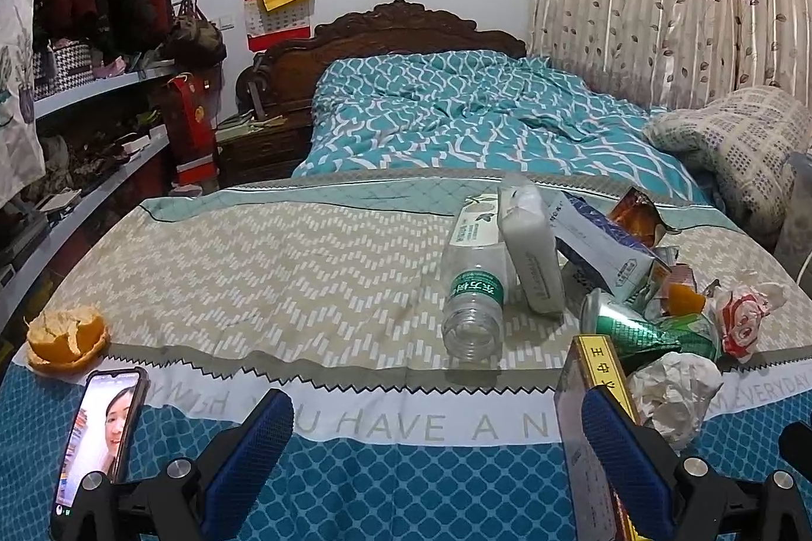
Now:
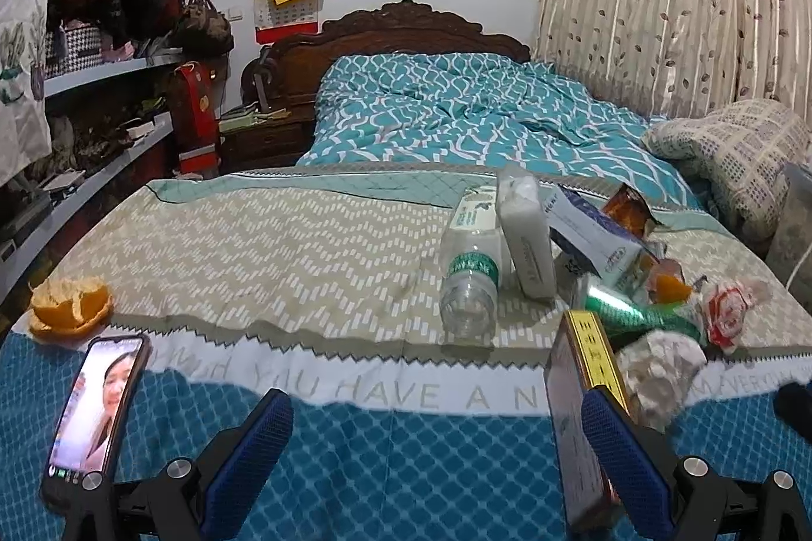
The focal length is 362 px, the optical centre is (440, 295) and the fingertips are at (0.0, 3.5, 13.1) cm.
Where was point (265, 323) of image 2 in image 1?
[261, 353]
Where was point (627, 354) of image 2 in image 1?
[641, 377]
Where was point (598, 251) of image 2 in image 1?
[607, 262]
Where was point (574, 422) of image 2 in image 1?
[586, 452]
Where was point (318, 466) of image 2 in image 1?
[322, 507]
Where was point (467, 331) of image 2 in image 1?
[472, 355]
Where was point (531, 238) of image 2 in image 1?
[537, 253]
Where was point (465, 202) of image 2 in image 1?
[465, 214]
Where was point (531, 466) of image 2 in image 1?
[541, 498]
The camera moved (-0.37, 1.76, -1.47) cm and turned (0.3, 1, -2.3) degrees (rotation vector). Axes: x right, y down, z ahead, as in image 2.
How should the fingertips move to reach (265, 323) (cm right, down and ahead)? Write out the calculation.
In image 1: (261, 353)
Lens distortion: too large to triangulate
Depth by eye ≈ 26.0 cm
Right of the camera ≈ -13.7 cm
Down from the camera ≈ 2.2 cm
Offset = (right, down, depth) - fingertips = (-13.7, 2.2, 26.0) - (0.0, 3.5, 13.1) = (-13.7, -1.3, 12.9) cm
Would closing now pinch that exact spot? no
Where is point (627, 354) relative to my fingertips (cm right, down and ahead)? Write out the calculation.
In image 1: (641, 377)
Lens distortion: too large to triangulate
Depth by eye ≈ 20.6 cm
Right of the camera ≈ 11.9 cm
Down from the camera ≈ 3.8 cm
Offset = (right, down, depth) - fingertips = (11.9, 3.8, 20.6) - (0.0, 3.5, 13.1) = (11.9, 0.3, 7.5) cm
Would closing now pinch that exact spot? no
